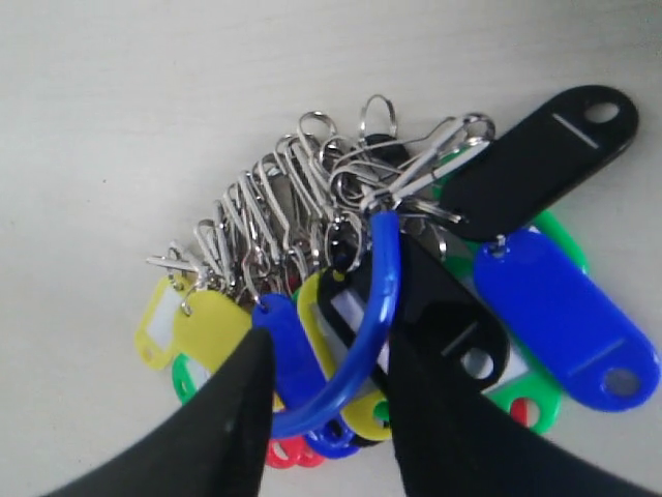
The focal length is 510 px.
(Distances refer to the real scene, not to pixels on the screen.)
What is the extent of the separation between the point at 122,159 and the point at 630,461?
0.224m

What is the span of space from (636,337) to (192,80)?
180 millimetres

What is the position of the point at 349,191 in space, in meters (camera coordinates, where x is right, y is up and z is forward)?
(0.005, 0.010, 0.141)

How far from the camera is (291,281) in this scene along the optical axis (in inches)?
6.11

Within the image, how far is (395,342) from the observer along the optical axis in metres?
0.108

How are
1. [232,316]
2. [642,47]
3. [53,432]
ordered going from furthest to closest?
[53,432] → [232,316] → [642,47]

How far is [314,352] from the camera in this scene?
13.2cm

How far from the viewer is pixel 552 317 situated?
11.4 cm

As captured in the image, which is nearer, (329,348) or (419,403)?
(419,403)

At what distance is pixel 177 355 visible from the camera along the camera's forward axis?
8.11 inches

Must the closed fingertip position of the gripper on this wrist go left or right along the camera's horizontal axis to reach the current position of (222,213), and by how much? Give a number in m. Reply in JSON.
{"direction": "left", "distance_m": 0.039}

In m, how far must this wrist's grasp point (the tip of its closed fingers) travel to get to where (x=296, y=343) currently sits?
0.020

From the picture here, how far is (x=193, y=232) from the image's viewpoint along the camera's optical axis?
0.208 m

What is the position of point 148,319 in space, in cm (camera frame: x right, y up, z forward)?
(-7.7, -3.9, 21.9)

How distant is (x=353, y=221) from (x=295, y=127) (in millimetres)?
57

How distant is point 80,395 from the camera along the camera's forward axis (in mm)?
260

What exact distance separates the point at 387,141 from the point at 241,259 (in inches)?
2.58

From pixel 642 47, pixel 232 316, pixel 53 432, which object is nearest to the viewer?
pixel 642 47

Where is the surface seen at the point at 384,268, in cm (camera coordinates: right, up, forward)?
(1.3, -1.0, 11.9)

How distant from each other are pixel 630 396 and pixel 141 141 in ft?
0.683

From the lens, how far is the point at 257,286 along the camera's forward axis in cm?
16.1

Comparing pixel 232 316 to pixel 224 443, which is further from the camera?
pixel 232 316

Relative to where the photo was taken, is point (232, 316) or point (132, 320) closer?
point (232, 316)

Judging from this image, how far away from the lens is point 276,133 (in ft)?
0.601

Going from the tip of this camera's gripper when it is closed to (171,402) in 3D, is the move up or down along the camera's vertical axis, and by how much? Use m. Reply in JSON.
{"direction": "down", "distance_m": 0.041}

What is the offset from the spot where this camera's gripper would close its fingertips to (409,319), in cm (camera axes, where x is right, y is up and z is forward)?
(1.9, 1.0, 0.0)
